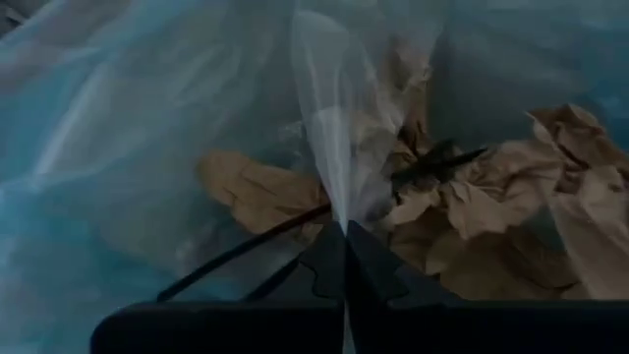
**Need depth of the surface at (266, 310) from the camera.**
The camera is 3.5 centimetres from the surface at (266, 310).

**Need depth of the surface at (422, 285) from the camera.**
The camera is 6.3 centimetres from the surface at (422, 285).

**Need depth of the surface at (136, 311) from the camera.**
The camera is 3.4 centimetres from the surface at (136, 311).

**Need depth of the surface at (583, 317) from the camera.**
The camera is 3.5 centimetres from the surface at (583, 317).

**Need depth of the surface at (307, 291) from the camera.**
The camera is 6.0 centimetres from the surface at (307, 291).

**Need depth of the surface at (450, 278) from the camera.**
The camera is 12.2 centimetres from the surface at (450, 278).

